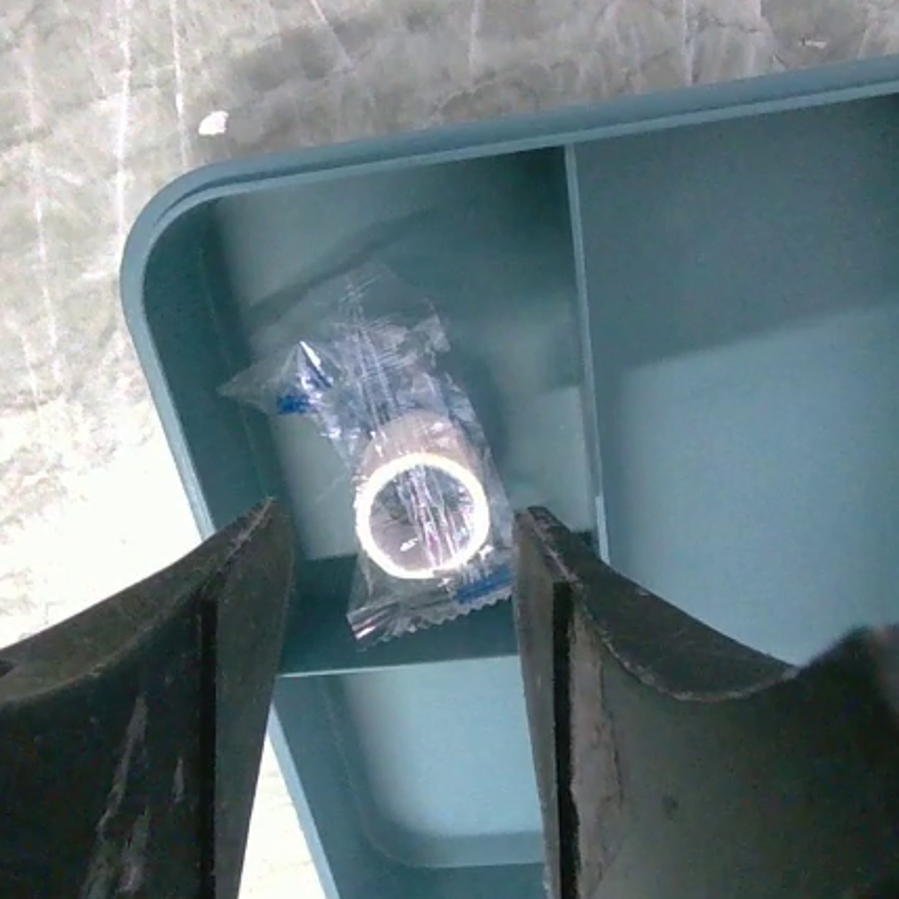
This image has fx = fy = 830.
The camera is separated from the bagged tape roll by 16.7 cm.
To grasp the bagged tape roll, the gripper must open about 2.6 cm.
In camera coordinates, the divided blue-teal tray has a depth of 16.4 cm.
